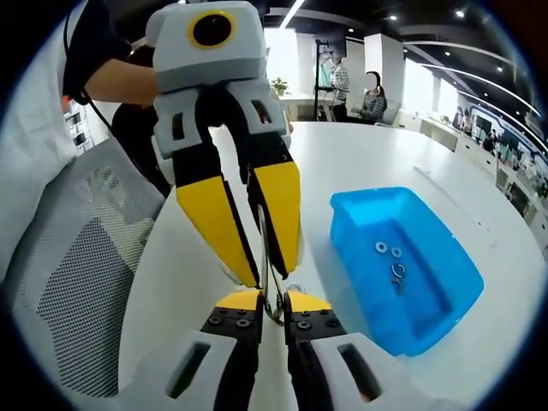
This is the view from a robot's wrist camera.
> Along the viewing direction, how far away is the point at (411, 98)? I need it in mm.
2848 millimeters or so.
> Which object lies further away from the lens, the point at (417, 247) or the point at (268, 118)?
That's the point at (417, 247).
> depth of the point at (305, 290)
I need it in mm.
156 millimeters from the camera.
> What's the 3D distance the point at (173, 317) to the point at (268, 118)? I need it in mm.
Best guess: 185 millimeters.
> Work out how far the point at (411, 128) is from the camera's viewpoint. I need it in mm.
The point at (411, 128) sits about 2178 millimeters away.
> I'm wondering how far the point at (411, 128) is from the point at (306, 324). I need it in mm.
About 3434 millimeters, straight-line.
> Tell me which of the point at (306, 324) and the point at (173, 317) is more distant from the lens.
the point at (173, 317)
> I need the actual distance from the point at (305, 290) to the point at (417, 247), not the on-screen one. I need it in mm.
153 millimeters or so.
